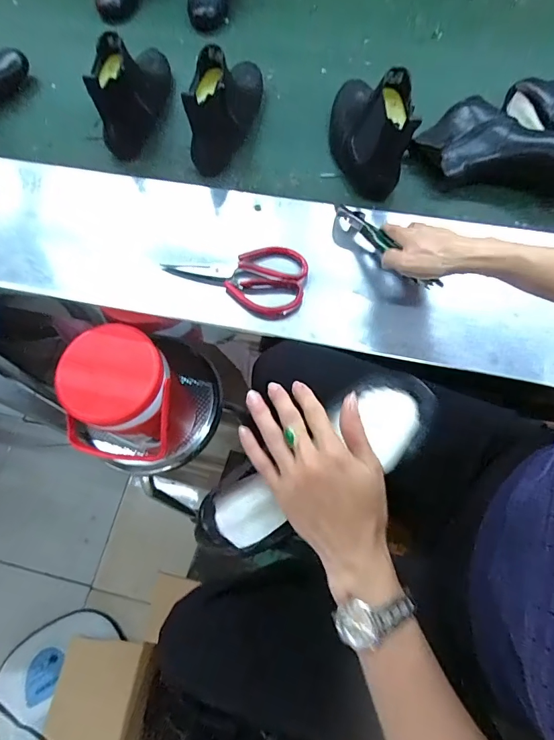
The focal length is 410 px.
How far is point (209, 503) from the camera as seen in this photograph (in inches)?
13.44

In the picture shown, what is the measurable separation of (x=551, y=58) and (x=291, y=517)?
3.623 ft

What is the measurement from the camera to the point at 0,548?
119.0cm

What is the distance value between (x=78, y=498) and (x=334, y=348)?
104.6cm

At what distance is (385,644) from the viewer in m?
0.274

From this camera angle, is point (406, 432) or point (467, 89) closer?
point (406, 432)

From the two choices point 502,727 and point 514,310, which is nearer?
point 502,727

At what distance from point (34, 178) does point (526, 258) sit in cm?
71.0

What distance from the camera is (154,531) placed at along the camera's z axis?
1198 mm

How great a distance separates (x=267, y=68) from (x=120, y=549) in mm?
1225

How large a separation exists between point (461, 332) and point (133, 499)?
1.037 m

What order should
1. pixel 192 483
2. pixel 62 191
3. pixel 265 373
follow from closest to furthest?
pixel 265 373
pixel 62 191
pixel 192 483

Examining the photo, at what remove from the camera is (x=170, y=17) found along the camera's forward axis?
86.5 cm

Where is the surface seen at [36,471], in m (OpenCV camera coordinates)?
(-0.743, 0.312, 1.266)

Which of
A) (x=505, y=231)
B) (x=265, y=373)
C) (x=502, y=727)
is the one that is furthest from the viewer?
(x=505, y=231)

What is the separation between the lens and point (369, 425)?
0.375 metres

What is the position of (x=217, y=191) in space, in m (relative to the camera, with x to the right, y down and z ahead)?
(-0.091, -0.274, 0.631)

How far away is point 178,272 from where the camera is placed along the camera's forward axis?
0.577 metres

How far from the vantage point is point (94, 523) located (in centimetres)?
118.5

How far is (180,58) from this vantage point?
0.781 m

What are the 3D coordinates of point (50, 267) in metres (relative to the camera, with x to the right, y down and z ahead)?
(-0.325, -0.147, 0.589)

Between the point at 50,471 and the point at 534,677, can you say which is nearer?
the point at 534,677

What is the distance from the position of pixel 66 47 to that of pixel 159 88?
0.316 meters
